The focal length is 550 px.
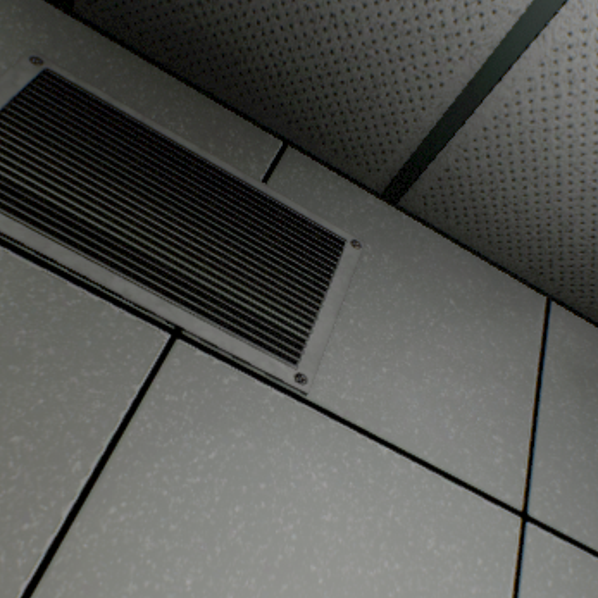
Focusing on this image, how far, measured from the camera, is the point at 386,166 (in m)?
1.53

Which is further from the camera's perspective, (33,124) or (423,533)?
(33,124)

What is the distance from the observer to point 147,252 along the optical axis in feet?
4.05

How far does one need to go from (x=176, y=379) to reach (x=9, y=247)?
0.44 m

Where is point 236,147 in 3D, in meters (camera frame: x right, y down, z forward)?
(-0.17, -0.40, 1.52)

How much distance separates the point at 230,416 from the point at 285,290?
347 mm

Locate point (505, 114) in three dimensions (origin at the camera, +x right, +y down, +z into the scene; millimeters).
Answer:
(473, -418, 1320)

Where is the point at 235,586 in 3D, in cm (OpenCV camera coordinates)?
(-12, 53, 97)

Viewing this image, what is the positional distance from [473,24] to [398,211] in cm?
54

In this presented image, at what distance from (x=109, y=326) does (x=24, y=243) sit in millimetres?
244

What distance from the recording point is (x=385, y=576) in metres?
1.09

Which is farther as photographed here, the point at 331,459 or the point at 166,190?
the point at 166,190

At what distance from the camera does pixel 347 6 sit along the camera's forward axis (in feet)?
4.12

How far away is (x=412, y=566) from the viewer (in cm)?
113

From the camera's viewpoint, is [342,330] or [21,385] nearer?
[21,385]

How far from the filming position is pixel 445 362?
1.43 metres

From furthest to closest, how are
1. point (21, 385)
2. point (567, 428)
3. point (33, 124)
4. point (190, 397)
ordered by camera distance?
point (567, 428) > point (33, 124) > point (190, 397) > point (21, 385)

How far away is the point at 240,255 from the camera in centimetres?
133

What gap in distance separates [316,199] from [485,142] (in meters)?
0.44

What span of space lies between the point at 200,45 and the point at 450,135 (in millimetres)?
668

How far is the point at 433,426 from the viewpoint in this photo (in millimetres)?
1319

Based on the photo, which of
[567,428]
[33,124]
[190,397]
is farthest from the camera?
[567,428]

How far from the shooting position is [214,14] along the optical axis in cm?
137
